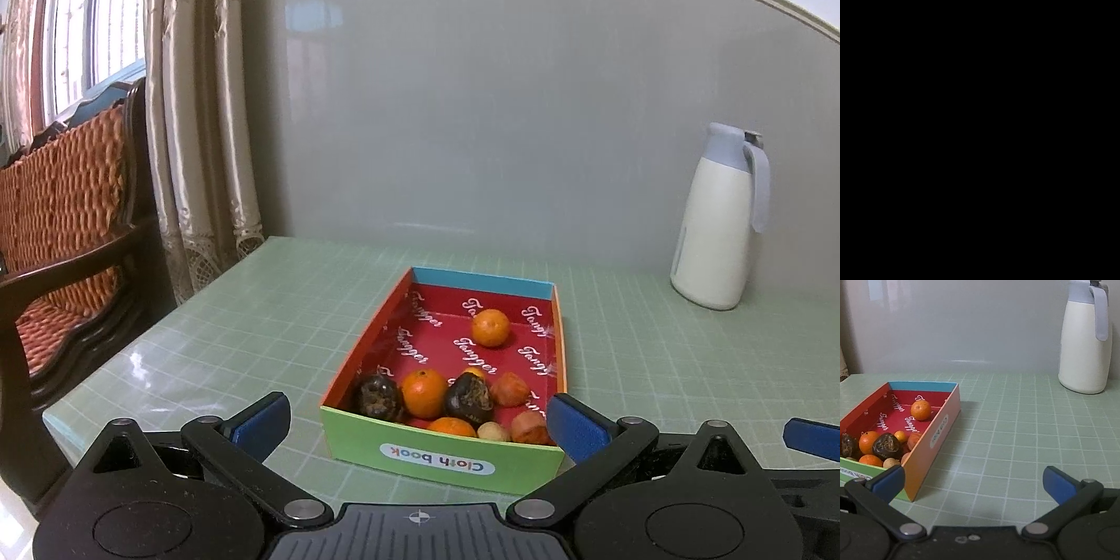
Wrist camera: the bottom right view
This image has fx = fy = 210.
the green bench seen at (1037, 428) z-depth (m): 0.368
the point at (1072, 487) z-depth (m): 0.093
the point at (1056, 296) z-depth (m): 0.470
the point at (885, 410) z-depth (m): 0.433
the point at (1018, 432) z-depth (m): 0.363
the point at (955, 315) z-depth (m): 0.562
